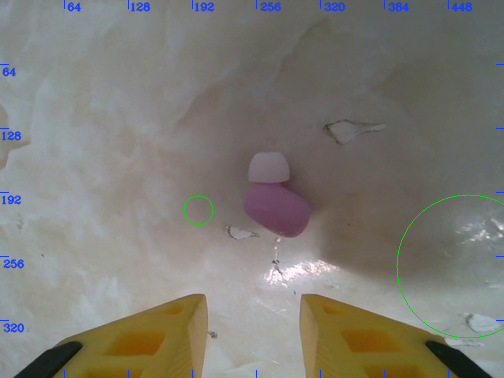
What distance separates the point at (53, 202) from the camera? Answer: 14.6 cm
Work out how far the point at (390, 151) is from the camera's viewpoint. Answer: 8.7 cm
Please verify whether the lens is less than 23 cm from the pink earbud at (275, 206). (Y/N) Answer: Y
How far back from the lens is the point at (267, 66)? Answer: 9.1 cm
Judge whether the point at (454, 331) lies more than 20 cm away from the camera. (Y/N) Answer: N
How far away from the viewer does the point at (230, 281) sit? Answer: 12.4 cm
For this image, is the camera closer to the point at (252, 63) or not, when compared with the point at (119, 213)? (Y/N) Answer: Y
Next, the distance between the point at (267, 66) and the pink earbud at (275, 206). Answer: 4.2 cm
